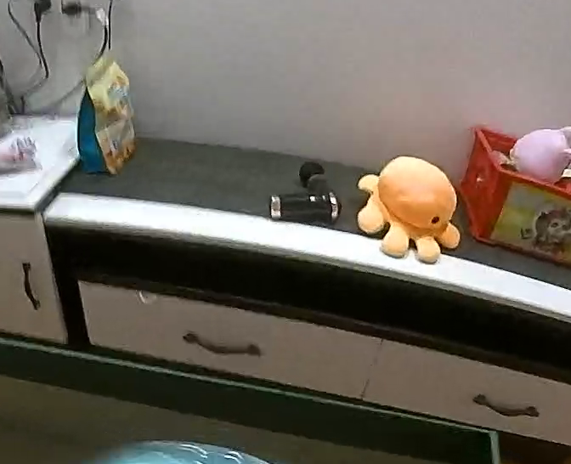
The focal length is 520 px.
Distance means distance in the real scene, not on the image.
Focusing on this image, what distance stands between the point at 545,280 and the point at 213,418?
906mm

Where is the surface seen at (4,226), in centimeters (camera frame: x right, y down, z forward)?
(-51.0, -3.2, 87.2)

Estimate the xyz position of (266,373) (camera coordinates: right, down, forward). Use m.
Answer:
(-0.035, 0.272, 0.984)

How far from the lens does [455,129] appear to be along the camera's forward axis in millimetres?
1093

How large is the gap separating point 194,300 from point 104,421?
75.0cm

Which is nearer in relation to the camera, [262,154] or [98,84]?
[98,84]

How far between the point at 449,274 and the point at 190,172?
0.528 meters

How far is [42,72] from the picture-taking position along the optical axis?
43.05 inches

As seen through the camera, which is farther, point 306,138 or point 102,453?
point 306,138

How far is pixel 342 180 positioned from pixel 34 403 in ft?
3.113

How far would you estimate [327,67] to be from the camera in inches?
41.62

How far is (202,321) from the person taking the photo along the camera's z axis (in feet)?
3.055

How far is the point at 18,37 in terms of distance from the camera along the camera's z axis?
1.043 metres

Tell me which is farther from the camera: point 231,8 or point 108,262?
point 231,8

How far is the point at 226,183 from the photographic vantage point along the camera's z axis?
1013mm

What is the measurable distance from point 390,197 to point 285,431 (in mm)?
761

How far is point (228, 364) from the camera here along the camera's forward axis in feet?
3.220

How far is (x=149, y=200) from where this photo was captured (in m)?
0.937

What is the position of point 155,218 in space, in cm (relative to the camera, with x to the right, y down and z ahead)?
(-22.2, -2.6, 88.9)

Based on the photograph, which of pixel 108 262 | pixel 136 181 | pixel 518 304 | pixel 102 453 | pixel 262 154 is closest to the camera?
pixel 102 453

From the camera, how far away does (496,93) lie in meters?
1.034

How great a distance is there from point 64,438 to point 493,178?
91.9cm

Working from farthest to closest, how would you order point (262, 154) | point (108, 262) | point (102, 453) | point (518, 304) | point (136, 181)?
point (262, 154) > point (136, 181) > point (108, 262) > point (518, 304) > point (102, 453)
